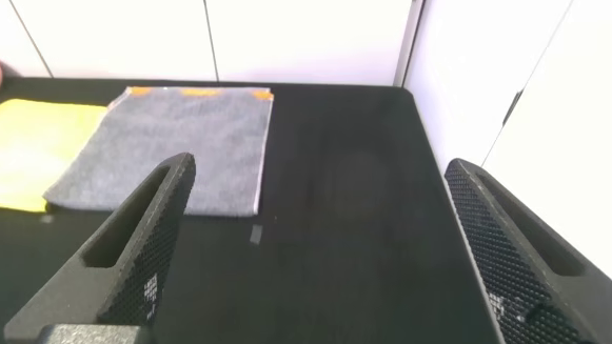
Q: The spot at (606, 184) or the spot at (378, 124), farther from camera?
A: The spot at (378, 124)
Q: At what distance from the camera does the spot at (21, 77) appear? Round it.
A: Around 77cm
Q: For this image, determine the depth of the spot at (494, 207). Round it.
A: Around 10cm
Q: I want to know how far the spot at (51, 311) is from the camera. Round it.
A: Around 6cm
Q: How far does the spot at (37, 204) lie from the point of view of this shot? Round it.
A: Around 50cm
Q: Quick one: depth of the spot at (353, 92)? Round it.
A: Around 76cm
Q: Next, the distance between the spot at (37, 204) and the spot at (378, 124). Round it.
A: Around 60cm
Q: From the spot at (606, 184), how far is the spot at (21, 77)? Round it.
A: Around 106cm
